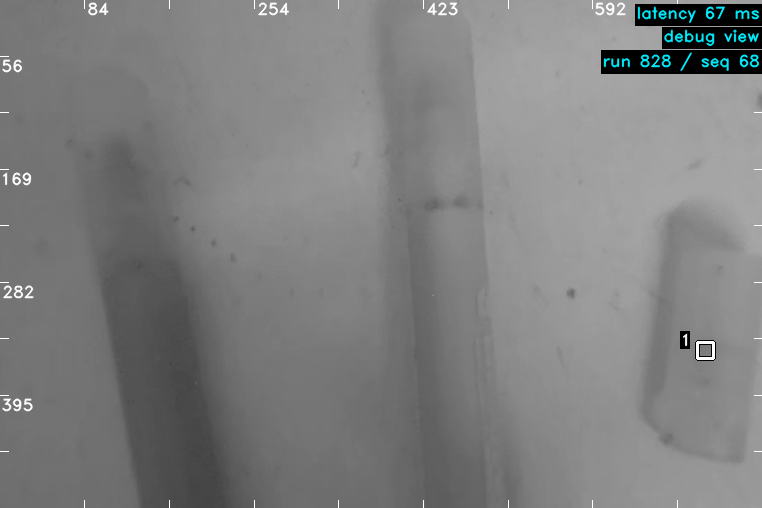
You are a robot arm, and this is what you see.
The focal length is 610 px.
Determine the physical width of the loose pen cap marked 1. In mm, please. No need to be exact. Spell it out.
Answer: nineteen millimetres
